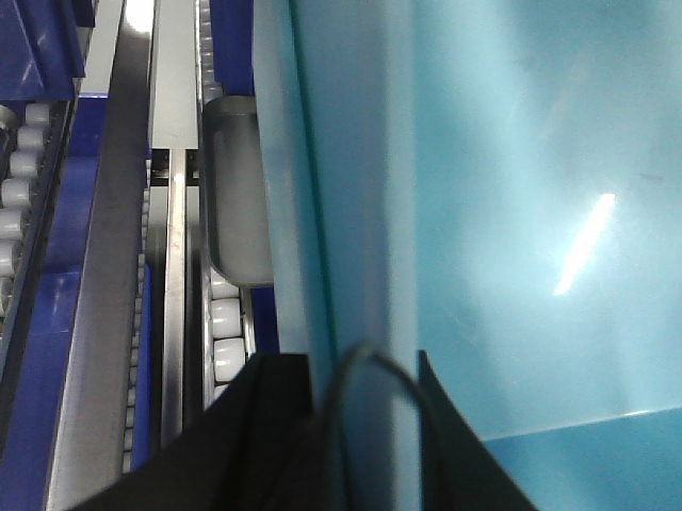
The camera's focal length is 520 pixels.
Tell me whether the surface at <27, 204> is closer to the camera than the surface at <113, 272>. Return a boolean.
false
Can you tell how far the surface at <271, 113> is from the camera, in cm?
14 centimetres
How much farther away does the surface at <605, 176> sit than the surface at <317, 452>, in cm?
15 centimetres
